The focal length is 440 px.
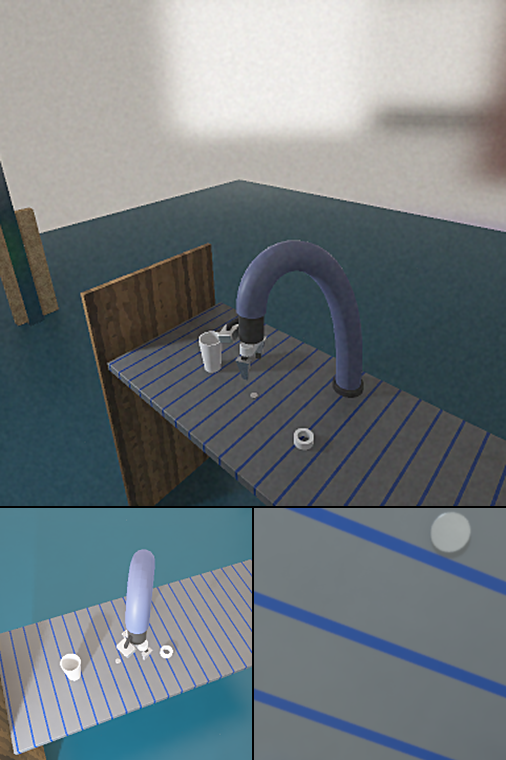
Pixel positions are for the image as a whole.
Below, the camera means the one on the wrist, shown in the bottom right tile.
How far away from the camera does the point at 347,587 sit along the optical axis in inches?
10.05

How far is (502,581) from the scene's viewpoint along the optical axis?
0.881ft

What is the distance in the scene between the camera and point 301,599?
0.830 ft

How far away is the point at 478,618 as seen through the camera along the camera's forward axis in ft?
0.899

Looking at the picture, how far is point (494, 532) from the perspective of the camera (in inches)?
10.17

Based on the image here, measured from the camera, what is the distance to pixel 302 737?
282 mm

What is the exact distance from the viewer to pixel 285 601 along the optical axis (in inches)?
9.92

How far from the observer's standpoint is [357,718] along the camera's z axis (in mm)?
284
